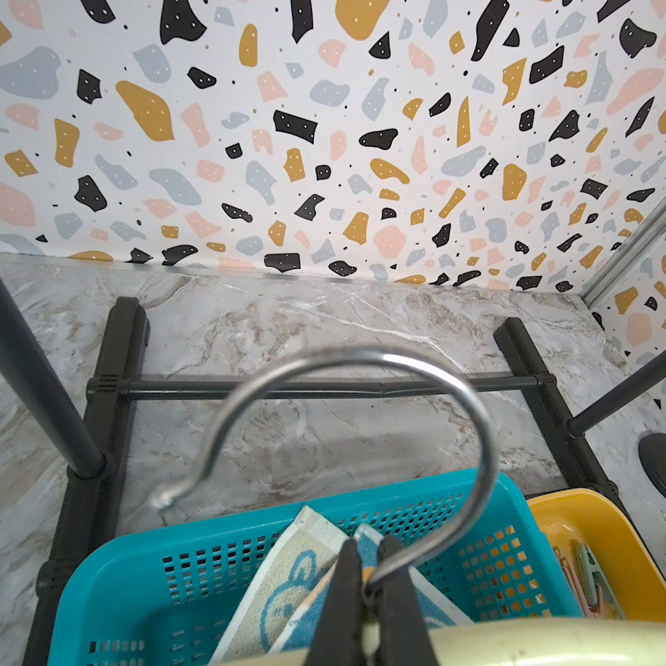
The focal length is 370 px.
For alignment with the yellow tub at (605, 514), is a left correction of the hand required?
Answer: nope
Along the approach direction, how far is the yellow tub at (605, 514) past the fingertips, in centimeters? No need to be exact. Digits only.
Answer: 23
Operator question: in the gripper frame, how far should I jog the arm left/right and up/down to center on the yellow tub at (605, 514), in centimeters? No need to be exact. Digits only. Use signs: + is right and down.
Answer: [27, 26]
